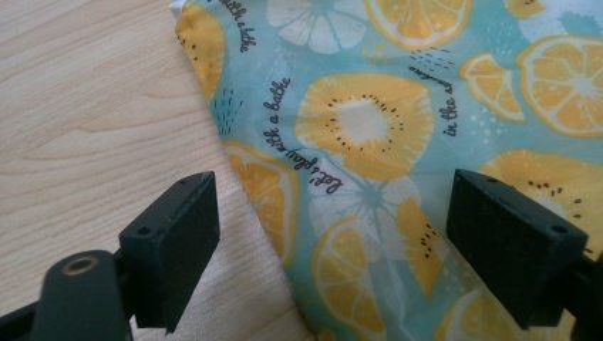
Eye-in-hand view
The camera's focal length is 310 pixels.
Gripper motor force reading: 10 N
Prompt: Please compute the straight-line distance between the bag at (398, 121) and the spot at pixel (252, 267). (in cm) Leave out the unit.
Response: 7.2

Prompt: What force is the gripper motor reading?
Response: 10 N

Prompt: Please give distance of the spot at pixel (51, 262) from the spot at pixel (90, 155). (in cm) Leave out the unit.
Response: 4.2

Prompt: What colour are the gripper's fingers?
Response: The gripper's fingers are black.

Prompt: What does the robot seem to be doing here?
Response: It seems to be reaching to grasp the edge of a fruit-patterned fabric or bag.

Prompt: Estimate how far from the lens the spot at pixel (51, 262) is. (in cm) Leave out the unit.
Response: 11.3

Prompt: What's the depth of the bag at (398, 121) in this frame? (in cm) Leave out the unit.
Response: 10.1

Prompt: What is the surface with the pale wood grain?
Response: A wooden tabletop

